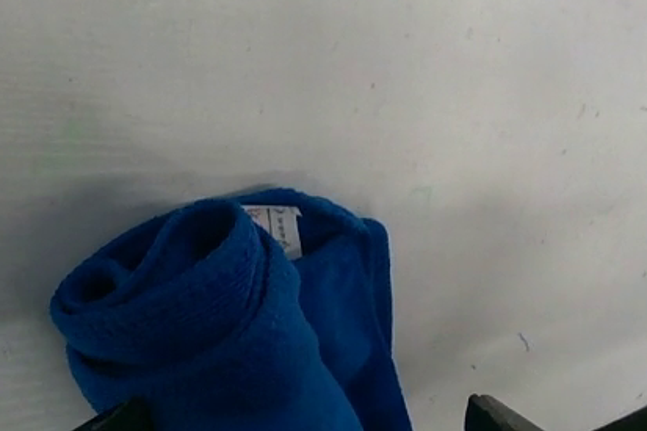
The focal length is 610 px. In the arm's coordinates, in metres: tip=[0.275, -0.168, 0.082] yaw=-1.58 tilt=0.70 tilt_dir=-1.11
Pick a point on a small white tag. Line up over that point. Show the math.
Small white tag: pixel (278, 218)
Going straight down, the gripper lands at: (284, 379)
Offset right in the picture ≈ 0.032 m
Offset up in the picture ≈ 0.018 m
Picture right, in the arm's axes = (cos(yaw), sin(yaw)) = (cos(-1.58), sin(-1.58)) = (-0.009, -1.000)
Picture up, in the arm's axes = (-sin(yaw), cos(yaw)) = (1.000, -0.009)
Move = offset right · picture right + offset up · picture up = 0.032 · (-0.009, -1.000) + 0.018 · (1.000, -0.009) = (0.018, -0.032) m
Goal = tip + move = (0.275, -0.168) + (0.018, -0.032) = (0.293, -0.200) m
Distance to move = √(0.018² + (-0.032)²) = 0.037 m
Lined up before the move (within 0.02 m)? 0.037 ≥ 0.02, so no
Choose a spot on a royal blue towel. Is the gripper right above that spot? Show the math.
Royal blue towel: pixel (180, 318)
Going straight down, the gripper lands at: (284, 379)
Offset right in the picture ≈ -0.020 m
Offset up in the picture ≈ 0.021 m
Picture right, in the arm's axes = (cos(yaw), sin(yaw)) = (cos(-1.58), sin(-1.58)) = (-0.009, -1.000)
Picture up, in the arm's axes = (-sin(yaw), cos(yaw)) = (1.000, -0.009)
Move = offset right · picture right + offset up · picture up = -0.020 · (-0.009, -1.000) + 0.021 · (1.000, -0.009) = (0.021, 0.020) m
Goal = tip + move = (0.275, -0.168) + (0.021, 0.020) = (0.296, -0.148) m
Distance to move = √(0.021² + 0.020²) = 0.029 m
Lined up (within 0.02 m)? 0.029 ≥ 0.02, so no
